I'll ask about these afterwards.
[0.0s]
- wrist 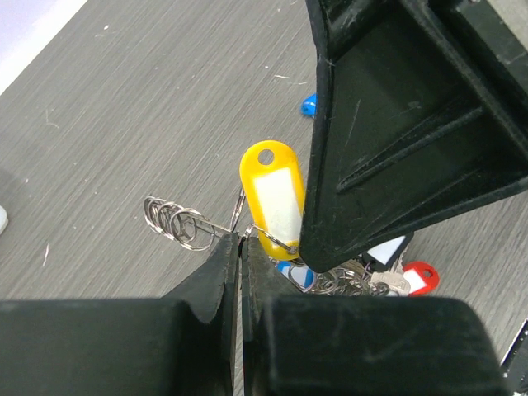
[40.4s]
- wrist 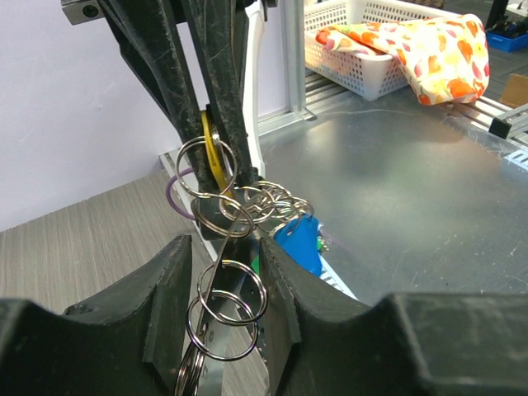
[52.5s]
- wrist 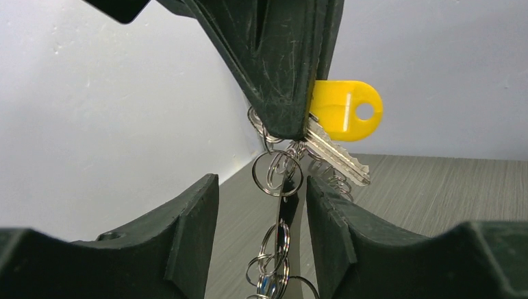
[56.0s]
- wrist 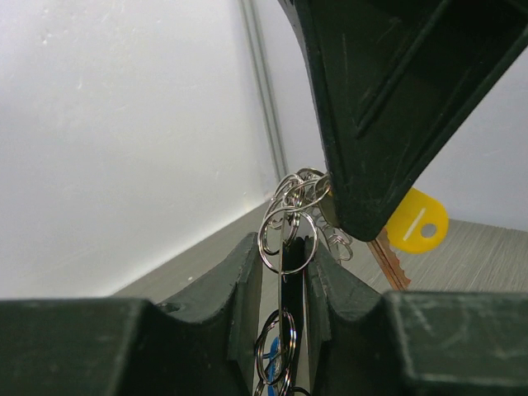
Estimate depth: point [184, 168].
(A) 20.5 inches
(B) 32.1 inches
(B) 32.1 inches
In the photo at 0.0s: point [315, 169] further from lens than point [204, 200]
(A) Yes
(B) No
(B) No
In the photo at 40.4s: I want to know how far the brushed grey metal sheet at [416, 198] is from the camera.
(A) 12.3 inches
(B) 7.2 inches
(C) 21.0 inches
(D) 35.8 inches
(C) 21.0 inches
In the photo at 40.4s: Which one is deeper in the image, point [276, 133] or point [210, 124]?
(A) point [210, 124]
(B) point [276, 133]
(B) point [276, 133]
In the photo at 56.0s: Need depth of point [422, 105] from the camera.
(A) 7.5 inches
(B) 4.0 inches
(B) 4.0 inches
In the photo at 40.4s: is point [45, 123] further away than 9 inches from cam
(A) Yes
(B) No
(A) Yes
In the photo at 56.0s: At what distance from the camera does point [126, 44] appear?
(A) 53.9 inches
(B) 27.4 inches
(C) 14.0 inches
(B) 27.4 inches
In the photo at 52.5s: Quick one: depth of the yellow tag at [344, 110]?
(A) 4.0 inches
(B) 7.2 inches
(A) 4.0 inches
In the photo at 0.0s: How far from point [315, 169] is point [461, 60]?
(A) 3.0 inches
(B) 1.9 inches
(B) 1.9 inches
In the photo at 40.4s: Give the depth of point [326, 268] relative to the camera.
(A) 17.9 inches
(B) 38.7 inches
(A) 17.9 inches
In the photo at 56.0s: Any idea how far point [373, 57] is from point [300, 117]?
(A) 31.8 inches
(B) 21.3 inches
(A) 31.8 inches
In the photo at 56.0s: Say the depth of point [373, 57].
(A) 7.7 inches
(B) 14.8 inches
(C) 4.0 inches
(C) 4.0 inches
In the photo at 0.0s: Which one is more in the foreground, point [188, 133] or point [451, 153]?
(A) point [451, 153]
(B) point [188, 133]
(A) point [451, 153]
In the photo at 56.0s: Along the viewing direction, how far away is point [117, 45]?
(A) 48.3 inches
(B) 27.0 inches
(B) 27.0 inches
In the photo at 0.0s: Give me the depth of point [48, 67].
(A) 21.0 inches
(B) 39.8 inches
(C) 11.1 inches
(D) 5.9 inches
(A) 21.0 inches
